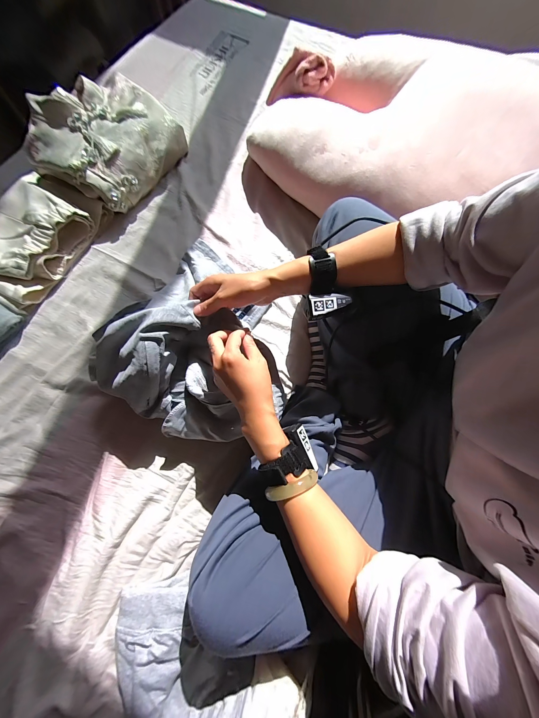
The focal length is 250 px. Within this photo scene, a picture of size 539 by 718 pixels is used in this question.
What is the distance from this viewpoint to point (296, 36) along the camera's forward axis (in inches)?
30.54

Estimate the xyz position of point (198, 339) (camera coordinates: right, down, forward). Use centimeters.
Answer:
(-11.6, -3.3, 41.1)

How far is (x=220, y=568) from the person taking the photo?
29.5 cm

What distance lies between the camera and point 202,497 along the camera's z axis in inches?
16.79

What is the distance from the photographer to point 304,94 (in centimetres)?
57.2

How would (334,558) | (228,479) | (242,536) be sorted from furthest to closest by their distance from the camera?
(228,479)
(242,536)
(334,558)

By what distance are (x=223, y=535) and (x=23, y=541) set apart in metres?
0.358

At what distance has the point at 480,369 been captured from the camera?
0.907ft

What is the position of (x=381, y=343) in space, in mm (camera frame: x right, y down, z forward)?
(189, -26, 424)

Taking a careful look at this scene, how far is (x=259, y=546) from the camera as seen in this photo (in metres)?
0.307

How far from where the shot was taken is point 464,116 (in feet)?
1.476

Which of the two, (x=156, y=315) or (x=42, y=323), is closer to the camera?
(x=156, y=315)

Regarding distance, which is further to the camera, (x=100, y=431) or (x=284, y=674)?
(x=100, y=431)

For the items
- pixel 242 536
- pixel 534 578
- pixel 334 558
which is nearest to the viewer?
pixel 534 578

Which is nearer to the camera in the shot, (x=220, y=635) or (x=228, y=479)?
(x=220, y=635)

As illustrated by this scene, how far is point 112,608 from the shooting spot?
1.257ft

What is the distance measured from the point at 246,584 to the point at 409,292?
17.61 inches

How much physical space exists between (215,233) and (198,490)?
21.02 inches

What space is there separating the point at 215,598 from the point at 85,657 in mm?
280

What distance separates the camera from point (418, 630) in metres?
0.189

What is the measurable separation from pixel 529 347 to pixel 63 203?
2.678 feet

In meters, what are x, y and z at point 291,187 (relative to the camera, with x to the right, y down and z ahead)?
(0.048, -0.371, 0.543)

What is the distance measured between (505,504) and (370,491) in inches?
7.13
